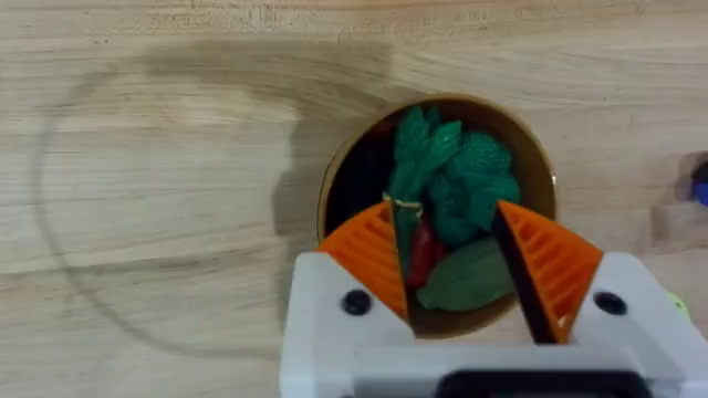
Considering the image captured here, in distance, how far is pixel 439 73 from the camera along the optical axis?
0.310m

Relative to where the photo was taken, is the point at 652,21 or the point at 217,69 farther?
the point at 652,21

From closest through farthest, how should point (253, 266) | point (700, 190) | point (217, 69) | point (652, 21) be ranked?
point (217, 69)
point (253, 266)
point (652, 21)
point (700, 190)

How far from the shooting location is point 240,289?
302mm

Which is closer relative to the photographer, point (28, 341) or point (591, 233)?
point (28, 341)

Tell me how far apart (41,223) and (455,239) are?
0.890ft

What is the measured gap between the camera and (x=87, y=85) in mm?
264

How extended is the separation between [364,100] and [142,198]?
173mm

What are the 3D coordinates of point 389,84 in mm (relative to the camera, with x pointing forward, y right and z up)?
(303, 29, 89)

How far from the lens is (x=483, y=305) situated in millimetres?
247

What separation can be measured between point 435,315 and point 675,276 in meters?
0.286

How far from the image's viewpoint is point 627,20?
33.5 centimetres

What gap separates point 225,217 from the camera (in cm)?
29.2

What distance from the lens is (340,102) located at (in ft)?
0.976

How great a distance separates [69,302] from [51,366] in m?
0.049

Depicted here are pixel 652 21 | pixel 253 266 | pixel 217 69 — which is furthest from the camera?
pixel 652 21

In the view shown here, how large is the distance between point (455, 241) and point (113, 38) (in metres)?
0.255

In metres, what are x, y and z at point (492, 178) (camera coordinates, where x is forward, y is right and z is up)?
(0.225, 0.079, 0.014)

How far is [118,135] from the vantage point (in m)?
0.271

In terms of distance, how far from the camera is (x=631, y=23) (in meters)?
0.336

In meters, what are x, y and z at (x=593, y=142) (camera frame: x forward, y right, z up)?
(0.344, 0.207, 0.052)

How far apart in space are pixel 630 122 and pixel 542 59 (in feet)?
0.332
